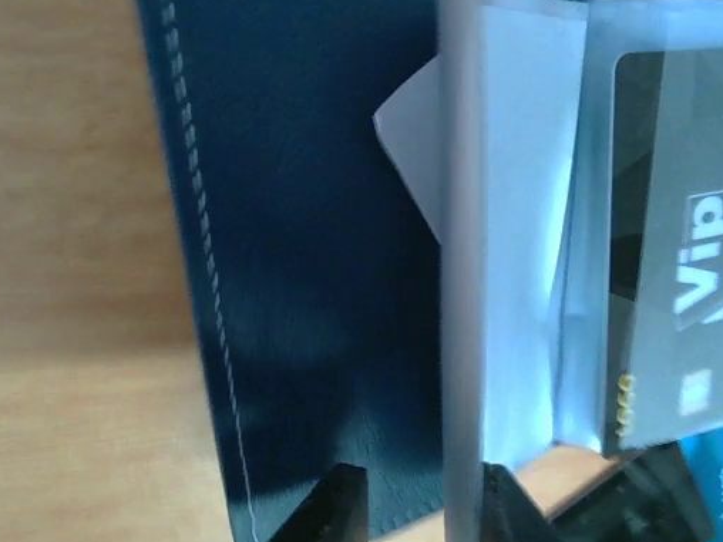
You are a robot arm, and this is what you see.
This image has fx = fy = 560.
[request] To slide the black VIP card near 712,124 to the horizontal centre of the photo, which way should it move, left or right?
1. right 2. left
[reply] 2
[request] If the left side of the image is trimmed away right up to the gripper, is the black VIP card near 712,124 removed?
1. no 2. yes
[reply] 1
